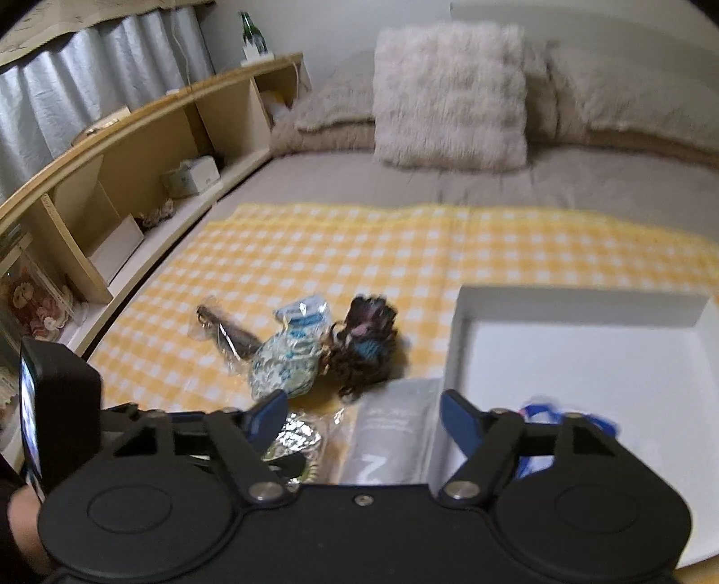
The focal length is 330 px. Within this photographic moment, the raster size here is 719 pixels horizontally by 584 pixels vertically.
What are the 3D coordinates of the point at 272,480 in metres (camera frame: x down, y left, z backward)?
(0.034, 0.019, -0.060)

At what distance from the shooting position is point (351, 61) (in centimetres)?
80.8

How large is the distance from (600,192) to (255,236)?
2.150 ft

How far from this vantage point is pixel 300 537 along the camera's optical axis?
4.5cm

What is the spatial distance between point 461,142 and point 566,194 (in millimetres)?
233

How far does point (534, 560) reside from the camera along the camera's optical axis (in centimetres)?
3.5

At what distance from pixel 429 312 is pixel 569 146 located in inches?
25.78

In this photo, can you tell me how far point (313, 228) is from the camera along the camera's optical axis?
57.0 centimetres

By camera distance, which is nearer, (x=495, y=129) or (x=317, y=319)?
(x=317, y=319)

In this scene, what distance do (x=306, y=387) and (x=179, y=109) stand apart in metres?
1.017

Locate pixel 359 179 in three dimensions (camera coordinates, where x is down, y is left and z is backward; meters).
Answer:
(-0.294, 0.017, -0.703)

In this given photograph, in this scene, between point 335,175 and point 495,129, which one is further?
point 335,175

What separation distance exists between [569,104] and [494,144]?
1.026 ft

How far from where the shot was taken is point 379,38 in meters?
0.618

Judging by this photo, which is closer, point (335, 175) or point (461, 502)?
point (461, 502)

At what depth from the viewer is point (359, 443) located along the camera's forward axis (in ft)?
0.882

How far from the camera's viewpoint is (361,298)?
0.337m

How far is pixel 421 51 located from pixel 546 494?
0.789m

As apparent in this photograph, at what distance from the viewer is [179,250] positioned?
0.618 m

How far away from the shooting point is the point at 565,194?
1.639 ft

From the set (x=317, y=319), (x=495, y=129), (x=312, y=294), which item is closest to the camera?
(x=317, y=319)

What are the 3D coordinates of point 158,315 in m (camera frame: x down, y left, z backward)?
(0.006, 0.333, -0.460)

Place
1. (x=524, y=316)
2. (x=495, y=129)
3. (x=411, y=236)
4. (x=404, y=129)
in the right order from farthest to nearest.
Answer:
(x=404, y=129) → (x=495, y=129) → (x=411, y=236) → (x=524, y=316)
